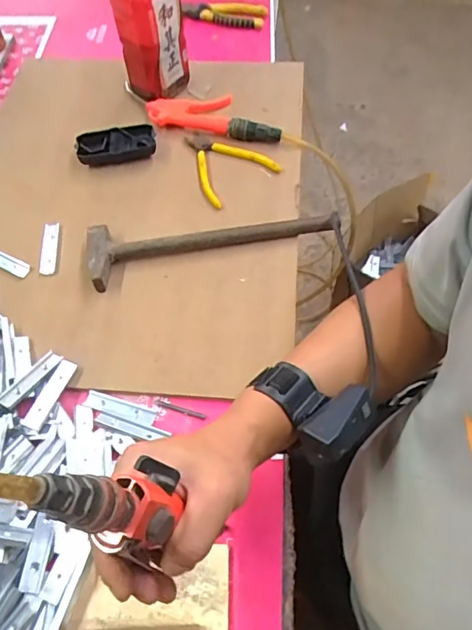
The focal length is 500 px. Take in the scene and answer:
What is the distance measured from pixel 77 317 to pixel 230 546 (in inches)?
11.71

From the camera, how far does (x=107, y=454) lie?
0.48m

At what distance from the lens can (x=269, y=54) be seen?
845mm

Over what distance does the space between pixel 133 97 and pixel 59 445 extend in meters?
0.51

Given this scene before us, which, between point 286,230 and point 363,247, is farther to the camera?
point 363,247

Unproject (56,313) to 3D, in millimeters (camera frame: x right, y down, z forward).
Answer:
(-207, -2, 571)

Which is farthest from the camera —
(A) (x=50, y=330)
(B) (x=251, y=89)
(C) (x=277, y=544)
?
(B) (x=251, y=89)

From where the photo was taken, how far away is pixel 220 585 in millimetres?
429

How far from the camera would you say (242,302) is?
58.2 cm

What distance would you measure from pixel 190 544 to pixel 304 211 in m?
1.31

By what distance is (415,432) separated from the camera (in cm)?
38.8

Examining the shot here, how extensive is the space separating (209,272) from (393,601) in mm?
382

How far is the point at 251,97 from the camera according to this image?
739 mm

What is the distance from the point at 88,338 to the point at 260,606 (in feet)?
1.04

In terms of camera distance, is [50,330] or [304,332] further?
[304,332]

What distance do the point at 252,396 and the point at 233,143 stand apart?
16.65 inches

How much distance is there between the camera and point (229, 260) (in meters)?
0.60

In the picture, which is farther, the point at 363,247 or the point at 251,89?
the point at 363,247

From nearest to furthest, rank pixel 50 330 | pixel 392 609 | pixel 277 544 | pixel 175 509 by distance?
pixel 175 509
pixel 392 609
pixel 277 544
pixel 50 330

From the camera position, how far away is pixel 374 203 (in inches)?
41.24

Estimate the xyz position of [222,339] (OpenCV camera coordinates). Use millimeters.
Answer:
(-15, 27, 549)

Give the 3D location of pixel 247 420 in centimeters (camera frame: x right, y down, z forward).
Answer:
(0.8, 8.0, 37.5)

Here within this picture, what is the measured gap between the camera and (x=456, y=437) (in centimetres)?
32.4
